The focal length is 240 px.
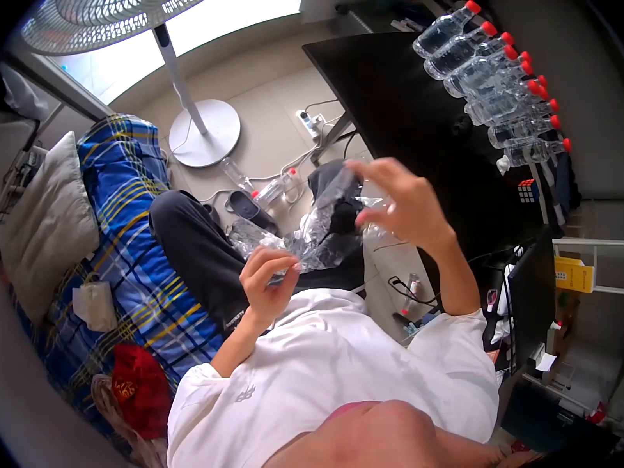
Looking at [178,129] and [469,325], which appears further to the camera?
[178,129]

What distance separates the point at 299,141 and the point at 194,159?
0.507 meters

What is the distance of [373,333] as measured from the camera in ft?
1.612

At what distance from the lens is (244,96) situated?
3.373 ft

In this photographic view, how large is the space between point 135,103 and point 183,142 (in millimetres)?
762

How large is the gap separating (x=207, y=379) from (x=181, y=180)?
3.059 ft

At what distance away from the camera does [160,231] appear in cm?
45.8

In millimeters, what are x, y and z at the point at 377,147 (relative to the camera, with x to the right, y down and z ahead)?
(148, -200, 514)

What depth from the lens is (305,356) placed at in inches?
15.67

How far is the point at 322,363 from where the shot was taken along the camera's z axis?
364 millimetres

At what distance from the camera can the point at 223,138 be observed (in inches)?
39.49

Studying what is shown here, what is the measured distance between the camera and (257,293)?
32.6 cm

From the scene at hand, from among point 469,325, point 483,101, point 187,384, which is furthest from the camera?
point 483,101

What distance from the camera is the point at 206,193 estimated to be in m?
1.029

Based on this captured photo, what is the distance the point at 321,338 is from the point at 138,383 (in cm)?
60.4

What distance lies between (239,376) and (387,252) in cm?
101.5

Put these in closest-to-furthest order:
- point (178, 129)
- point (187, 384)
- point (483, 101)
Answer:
point (187, 384), point (483, 101), point (178, 129)

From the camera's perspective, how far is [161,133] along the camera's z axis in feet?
4.602

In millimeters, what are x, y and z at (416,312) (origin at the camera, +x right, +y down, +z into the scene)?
(576, 428, 1187)

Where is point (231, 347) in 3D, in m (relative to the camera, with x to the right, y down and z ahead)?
(-0.149, 0.206, 0.387)

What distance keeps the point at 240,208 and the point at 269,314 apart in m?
0.796
